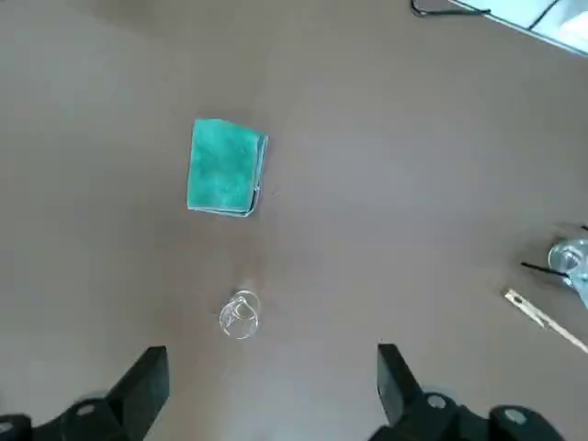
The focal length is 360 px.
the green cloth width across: 120 mm
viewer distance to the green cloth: 574 mm
